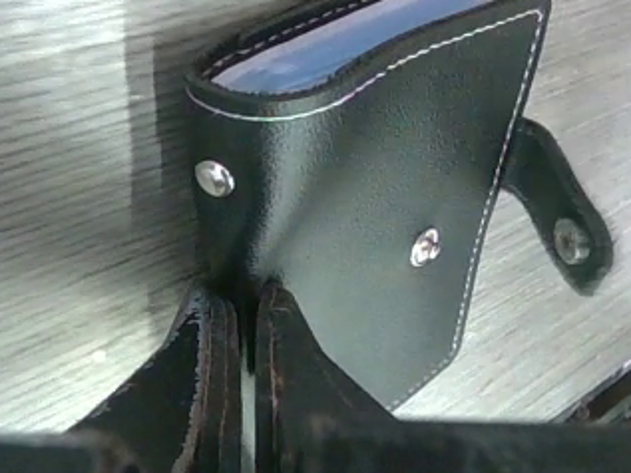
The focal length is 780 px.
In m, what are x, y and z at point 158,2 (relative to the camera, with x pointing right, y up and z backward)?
(-0.023, 0.035, -0.114)

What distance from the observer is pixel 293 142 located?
4.62 inches

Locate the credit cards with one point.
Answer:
(319, 62)

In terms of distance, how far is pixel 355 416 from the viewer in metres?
0.086

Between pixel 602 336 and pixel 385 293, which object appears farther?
pixel 602 336

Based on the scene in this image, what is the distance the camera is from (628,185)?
27.9 cm

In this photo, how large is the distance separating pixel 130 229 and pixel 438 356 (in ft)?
0.320

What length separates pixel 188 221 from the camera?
0.471 ft

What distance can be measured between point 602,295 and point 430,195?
19.6 cm

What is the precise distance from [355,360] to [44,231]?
7.7cm

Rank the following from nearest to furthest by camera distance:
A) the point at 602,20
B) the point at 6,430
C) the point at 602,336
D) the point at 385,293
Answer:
1. the point at 6,430
2. the point at 385,293
3. the point at 602,20
4. the point at 602,336

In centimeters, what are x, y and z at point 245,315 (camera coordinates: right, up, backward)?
(-1.2, -1.4, -13.8)

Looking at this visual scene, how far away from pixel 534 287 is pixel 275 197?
171mm

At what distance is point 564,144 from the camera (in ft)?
0.746

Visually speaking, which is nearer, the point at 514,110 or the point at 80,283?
the point at 80,283

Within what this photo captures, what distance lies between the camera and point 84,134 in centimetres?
11.8

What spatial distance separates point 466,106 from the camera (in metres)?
0.147

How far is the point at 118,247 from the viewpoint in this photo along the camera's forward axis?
0.135 metres
